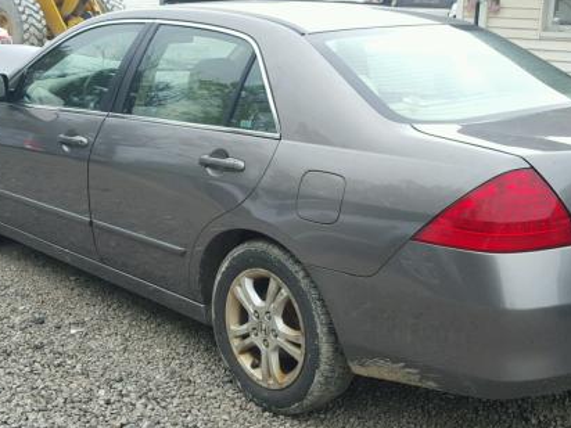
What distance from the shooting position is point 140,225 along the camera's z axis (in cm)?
376

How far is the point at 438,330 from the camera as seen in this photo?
2676mm

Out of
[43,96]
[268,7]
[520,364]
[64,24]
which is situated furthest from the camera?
[64,24]

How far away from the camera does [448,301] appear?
8.60 feet

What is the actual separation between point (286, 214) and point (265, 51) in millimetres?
732

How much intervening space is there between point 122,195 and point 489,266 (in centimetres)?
187

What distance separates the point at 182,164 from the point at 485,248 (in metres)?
1.43

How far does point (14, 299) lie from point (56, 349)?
748 millimetres

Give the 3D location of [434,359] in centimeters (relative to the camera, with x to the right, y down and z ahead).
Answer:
(48, 47, 272)

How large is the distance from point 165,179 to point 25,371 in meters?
1.02

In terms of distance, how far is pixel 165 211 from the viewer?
11.8 feet

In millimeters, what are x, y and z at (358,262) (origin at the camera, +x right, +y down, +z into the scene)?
(242, 161, 2809)

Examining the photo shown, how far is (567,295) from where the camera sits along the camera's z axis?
100 inches

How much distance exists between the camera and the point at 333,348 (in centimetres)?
302

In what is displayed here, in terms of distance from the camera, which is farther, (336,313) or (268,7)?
(268,7)

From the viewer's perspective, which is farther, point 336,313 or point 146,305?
point 146,305

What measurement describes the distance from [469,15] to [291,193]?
874cm

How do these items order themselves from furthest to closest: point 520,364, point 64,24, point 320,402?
point 64,24 → point 320,402 → point 520,364

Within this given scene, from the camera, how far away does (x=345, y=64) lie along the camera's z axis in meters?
3.21

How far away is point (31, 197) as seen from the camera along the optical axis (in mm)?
4484

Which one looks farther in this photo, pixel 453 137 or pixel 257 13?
pixel 257 13

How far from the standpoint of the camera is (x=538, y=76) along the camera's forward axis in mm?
3627

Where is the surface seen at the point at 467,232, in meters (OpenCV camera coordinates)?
(0.56, 0.06, 2.57)
